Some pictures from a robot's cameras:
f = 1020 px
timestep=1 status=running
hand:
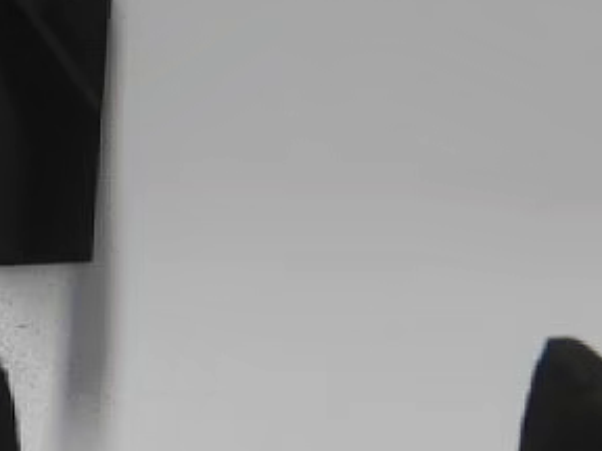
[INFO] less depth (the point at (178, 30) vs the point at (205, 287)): point at (205, 287)
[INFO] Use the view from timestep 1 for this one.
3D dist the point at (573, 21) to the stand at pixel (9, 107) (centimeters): 27
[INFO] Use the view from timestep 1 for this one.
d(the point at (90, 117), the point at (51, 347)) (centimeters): 11
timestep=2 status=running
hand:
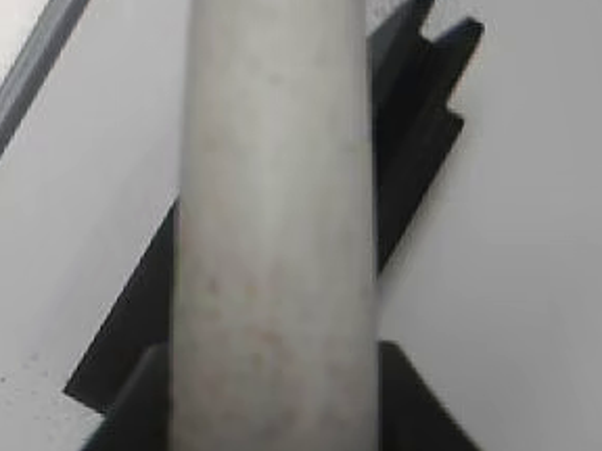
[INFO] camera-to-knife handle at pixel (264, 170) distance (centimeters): 7
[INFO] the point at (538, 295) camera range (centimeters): 38
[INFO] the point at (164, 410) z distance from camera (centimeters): 10
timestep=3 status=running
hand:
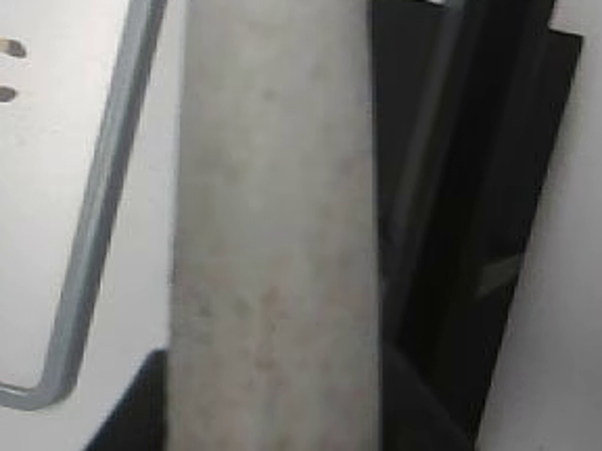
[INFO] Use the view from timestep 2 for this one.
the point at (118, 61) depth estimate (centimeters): 37
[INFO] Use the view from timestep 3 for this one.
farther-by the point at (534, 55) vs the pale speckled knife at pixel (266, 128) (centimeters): 15
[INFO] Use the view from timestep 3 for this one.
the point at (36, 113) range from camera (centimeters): 35
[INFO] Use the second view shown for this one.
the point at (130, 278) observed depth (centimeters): 37
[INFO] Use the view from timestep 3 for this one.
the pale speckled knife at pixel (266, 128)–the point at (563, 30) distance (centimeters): 28
